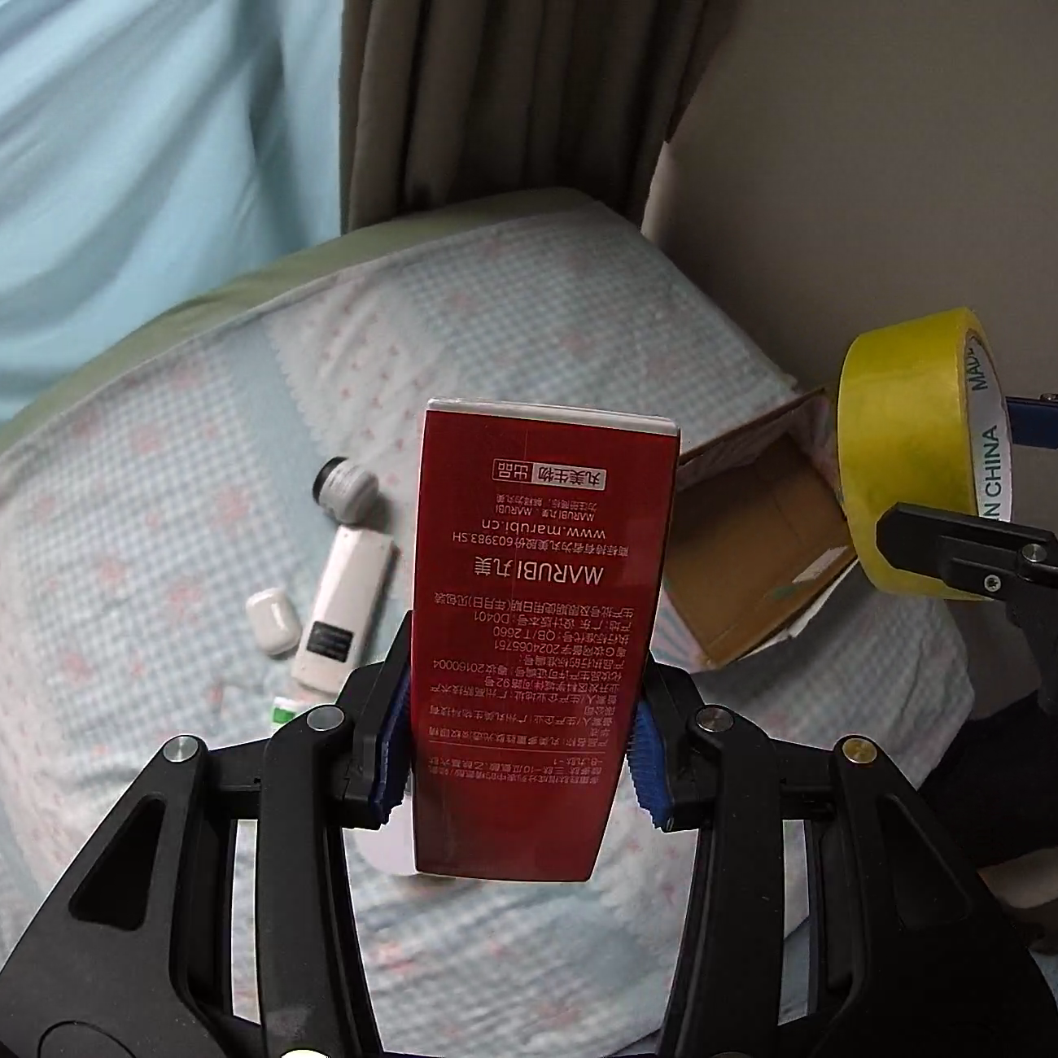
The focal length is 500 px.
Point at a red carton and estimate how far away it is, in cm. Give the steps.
Position in the image: (541, 509)
Edges: (412, 634), (645, 652)
Size in pixels = sqrt((645 - 412)**2 + (652 - 634)**2) = 234 px
True size ~ 4.1 cm
Depth = focal length * true size / size in pixels = 500 * 4.1 / 234 = 8.8 cm
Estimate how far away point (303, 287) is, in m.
0.591
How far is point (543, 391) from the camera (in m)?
0.563
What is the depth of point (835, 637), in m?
0.456
